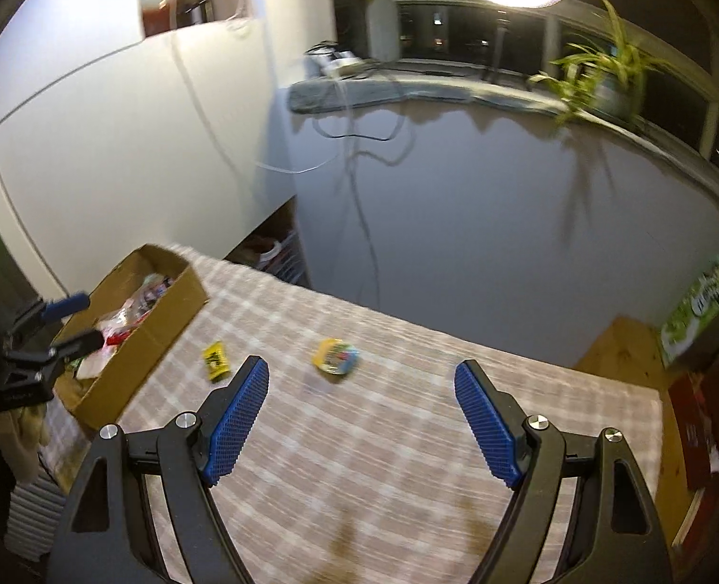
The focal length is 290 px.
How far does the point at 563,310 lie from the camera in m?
0.63

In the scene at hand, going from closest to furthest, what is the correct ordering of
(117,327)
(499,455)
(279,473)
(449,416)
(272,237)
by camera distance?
(499,455) → (279,473) → (449,416) → (117,327) → (272,237)

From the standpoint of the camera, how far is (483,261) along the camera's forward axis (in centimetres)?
65.9

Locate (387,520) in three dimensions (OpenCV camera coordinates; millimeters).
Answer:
(23, 184, 182)

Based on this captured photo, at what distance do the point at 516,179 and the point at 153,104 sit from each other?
694 mm

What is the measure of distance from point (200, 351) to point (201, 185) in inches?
14.78

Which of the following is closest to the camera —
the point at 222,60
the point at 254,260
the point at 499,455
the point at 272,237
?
the point at 499,455

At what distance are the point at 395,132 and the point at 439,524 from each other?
639 mm

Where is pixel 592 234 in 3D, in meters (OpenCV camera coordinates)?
(0.494, -0.118, 0.467)

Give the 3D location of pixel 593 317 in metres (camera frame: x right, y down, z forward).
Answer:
(0.618, 0.072, 0.588)

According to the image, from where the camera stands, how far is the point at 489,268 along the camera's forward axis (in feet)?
2.18

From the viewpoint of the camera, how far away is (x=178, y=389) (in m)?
0.27

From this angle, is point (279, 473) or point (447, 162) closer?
point (279, 473)

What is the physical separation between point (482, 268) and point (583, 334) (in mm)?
375

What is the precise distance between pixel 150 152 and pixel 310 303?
15.80 inches

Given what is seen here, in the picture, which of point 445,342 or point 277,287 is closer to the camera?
point 445,342

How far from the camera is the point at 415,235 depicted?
708 millimetres

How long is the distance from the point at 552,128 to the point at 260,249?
31.19 inches

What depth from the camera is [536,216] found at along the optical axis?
516mm

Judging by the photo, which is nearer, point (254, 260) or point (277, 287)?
point (277, 287)

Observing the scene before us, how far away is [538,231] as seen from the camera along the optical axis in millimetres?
537

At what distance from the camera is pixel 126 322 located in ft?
0.97

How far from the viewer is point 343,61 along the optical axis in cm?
53.7
